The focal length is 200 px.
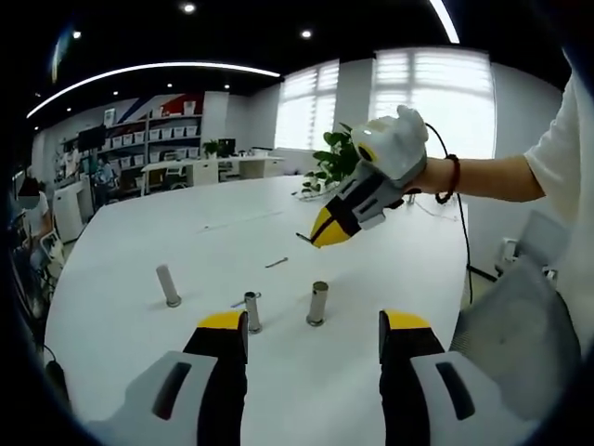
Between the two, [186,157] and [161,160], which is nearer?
[161,160]

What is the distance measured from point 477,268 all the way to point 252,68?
499.9 centimetres

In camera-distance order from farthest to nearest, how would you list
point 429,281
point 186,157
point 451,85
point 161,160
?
point 186,157, point 161,160, point 451,85, point 429,281

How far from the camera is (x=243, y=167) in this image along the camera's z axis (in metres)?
3.858

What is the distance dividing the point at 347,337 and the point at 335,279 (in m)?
0.131

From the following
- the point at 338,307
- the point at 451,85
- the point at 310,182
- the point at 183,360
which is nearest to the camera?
the point at 183,360

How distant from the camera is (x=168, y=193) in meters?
0.776

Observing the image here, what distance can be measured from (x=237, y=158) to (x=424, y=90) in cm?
308.1

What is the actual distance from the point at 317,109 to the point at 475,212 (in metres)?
3.057

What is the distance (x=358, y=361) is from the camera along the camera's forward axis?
191 millimetres

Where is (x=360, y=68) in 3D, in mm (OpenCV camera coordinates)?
(786, -2481, 2278)

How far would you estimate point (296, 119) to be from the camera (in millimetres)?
3618

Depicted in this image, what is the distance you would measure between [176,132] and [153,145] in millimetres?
666

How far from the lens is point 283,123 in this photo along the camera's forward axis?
12.829ft

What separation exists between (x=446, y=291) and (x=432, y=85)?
2665 mm

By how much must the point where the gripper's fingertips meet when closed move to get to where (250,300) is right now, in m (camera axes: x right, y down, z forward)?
(-0.070, 0.023, 0.084)

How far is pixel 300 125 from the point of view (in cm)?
358.1

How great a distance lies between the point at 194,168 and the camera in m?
2.453

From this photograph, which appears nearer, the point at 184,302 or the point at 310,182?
the point at 184,302

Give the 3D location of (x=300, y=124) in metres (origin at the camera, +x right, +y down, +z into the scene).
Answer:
(-0.205, -2.051, 3.570)

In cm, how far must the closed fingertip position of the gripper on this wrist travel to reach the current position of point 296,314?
16.2

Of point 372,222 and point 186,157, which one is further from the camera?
point 186,157

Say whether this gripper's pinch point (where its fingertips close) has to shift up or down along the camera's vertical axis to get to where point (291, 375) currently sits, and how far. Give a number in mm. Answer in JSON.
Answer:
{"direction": "down", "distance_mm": 105}

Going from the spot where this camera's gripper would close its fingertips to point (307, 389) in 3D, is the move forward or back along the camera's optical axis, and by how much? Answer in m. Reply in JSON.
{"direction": "forward", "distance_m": 0.039}

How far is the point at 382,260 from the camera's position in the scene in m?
0.419

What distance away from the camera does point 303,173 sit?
369.8 centimetres

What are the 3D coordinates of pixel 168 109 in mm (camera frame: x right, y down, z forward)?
(-3509, -2895, 3250)
